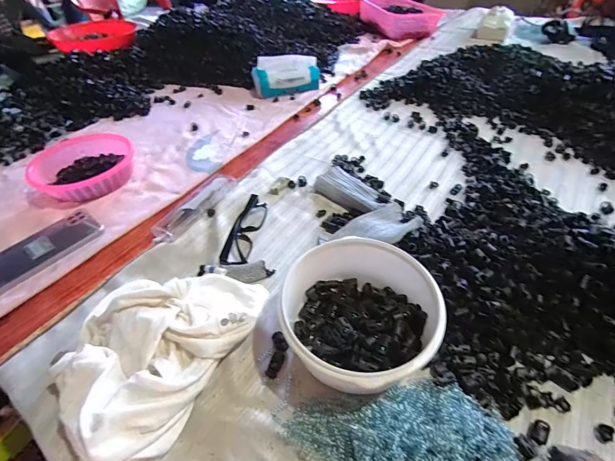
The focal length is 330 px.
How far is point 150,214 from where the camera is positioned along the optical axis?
1.801 ft

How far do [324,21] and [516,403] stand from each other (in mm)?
1210

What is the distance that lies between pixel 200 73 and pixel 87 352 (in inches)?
33.98

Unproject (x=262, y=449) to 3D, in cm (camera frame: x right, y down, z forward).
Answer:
(-4.2, 20.5, 30.7)

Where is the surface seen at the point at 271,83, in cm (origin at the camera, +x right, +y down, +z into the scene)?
(-9.1, -37.0, 82.7)

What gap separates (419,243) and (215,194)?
32.9cm

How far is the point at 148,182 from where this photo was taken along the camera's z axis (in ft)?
2.022

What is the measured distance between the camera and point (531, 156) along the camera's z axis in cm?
60.3

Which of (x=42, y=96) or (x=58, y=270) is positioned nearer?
(x=58, y=270)

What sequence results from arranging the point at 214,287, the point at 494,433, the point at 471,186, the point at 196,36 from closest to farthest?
the point at 494,433
the point at 214,287
the point at 471,186
the point at 196,36

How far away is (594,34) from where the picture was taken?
0.982 meters

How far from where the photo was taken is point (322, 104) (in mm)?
811

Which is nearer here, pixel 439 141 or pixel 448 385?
pixel 448 385

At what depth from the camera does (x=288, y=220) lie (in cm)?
52.2

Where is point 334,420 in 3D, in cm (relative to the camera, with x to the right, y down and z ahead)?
(2.6, 18.1, 31.4)

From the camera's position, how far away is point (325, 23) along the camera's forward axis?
3.715ft

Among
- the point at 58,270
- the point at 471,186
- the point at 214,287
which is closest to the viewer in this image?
the point at 214,287

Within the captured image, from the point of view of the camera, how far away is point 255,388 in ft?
1.137

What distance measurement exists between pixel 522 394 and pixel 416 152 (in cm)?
44.7

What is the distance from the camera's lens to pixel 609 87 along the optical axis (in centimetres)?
62.4

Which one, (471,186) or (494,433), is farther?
(471,186)

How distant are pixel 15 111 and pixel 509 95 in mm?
1180

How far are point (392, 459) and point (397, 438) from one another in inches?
0.66
